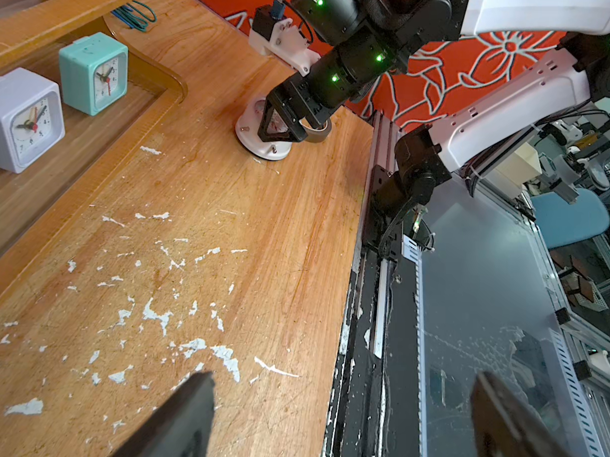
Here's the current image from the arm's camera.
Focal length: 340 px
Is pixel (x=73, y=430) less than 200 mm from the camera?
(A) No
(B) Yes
(A) No
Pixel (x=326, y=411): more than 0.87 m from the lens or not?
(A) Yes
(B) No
(B) No
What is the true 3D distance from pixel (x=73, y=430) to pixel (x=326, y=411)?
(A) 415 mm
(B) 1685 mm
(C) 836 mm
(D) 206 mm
(D) 206 mm
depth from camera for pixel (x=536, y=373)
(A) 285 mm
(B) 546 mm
(B) 546 mm
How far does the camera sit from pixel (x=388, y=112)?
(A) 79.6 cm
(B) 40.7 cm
(A) 79.6 cm
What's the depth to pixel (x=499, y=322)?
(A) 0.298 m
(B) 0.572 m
(B) 0.572 m
